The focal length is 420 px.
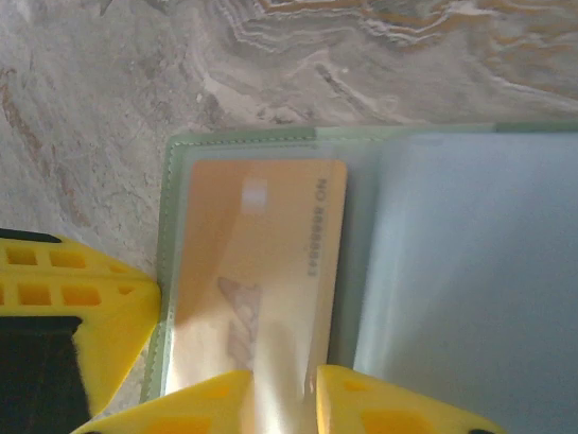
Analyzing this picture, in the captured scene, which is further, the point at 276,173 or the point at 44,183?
the point at 44,183

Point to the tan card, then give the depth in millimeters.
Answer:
(260,263), 117 millimeters

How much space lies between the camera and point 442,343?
97mm

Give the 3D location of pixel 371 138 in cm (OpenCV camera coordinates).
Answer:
(2.2, -2.0, 11.0)

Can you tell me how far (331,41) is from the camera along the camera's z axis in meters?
0.118

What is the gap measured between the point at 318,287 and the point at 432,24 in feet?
0.234

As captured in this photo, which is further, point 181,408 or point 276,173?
point 276,173

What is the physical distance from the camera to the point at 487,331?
92 millimetres

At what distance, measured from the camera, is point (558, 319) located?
8.6 cm

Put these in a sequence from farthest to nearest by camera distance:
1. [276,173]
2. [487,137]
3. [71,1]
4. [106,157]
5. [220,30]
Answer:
[71,1]
[106,157]
[220,30]
[276,173]
[487,137]

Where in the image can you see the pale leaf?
(482, 295)

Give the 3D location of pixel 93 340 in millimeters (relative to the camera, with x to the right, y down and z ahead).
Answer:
(-52, 33, 107)

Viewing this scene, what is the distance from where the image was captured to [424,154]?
10.2 centimetres

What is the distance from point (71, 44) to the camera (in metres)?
0.185

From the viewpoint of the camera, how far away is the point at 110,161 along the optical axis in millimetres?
165

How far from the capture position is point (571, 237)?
8.6 centimetres

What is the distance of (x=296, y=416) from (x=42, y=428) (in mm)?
69

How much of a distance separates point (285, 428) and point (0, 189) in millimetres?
193

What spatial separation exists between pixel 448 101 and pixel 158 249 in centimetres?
10.5
